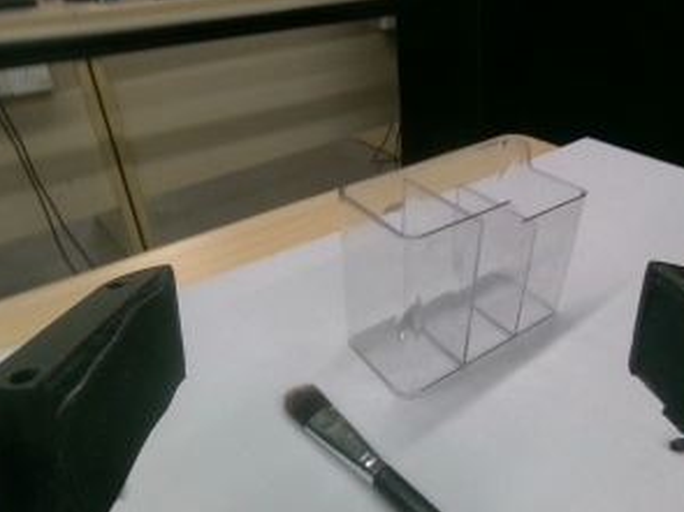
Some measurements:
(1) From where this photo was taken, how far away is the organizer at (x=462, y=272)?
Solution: around 24 cm
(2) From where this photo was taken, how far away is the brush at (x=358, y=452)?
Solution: around 23 cm
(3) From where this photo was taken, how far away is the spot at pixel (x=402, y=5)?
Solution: around 121 cm
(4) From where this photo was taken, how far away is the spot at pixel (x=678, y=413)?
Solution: around 8 cm
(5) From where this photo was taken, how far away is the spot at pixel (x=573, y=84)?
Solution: around 105 cm
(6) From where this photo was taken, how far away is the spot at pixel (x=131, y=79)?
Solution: around 129 cm
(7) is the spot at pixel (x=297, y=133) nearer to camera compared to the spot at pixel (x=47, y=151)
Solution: no
